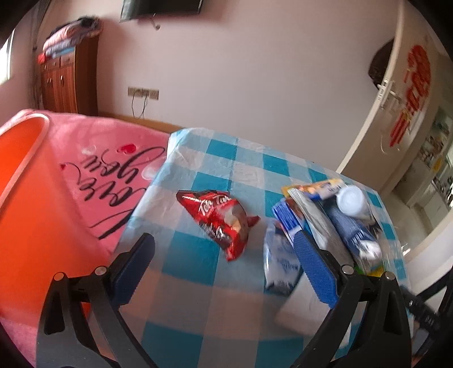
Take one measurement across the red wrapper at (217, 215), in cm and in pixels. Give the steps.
True size ≈ 5.2 cm
Opposite edges: (202, 228), (237, 200)
Size in the image = √((237 - 202)² + (228 - 200)²) = 45 px
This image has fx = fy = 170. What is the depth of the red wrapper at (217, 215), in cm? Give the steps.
Depth = focal length · true size / size in the image = 170 · 5.2 / 45 = 19.6 cm
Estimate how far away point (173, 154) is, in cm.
29.2
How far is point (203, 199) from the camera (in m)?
0.201
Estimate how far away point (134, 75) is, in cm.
116.9
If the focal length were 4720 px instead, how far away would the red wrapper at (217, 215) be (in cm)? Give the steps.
Depth = focal length · true size / size in the image = 4720 · 5.2 / 45 = 545.4 cm
